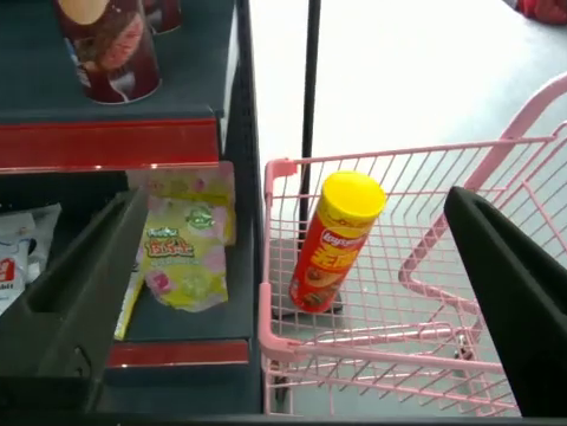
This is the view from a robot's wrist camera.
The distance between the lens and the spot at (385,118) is 203.8cm.
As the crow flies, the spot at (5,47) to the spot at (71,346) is 47.4cm.
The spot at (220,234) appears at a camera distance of 54.9cm.
